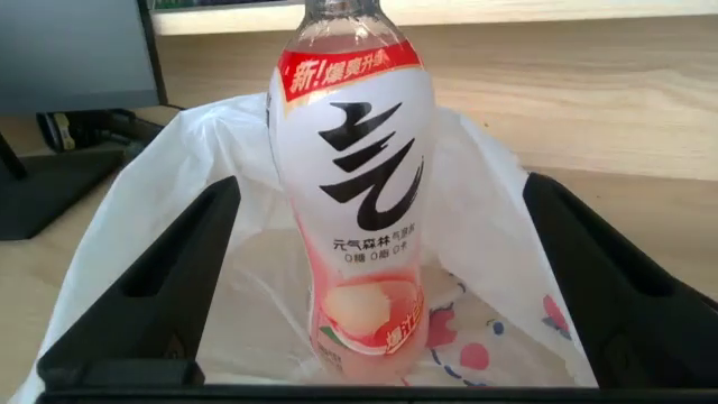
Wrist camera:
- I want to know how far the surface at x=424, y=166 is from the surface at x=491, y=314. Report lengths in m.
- Roughly 0.133 meters
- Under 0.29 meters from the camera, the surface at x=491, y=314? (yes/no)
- Yes
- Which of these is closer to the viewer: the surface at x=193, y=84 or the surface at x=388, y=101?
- The surface at x=388, y=101
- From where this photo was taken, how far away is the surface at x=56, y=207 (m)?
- Roughly 0.381 meters
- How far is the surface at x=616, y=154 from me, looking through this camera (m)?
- Roughly 0.371 meters
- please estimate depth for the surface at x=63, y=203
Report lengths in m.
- Roughly 0.387 meters
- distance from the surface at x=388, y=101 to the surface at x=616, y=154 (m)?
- Roughly 0.355 meters
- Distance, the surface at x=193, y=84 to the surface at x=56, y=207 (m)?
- Roughly 0.206 meters
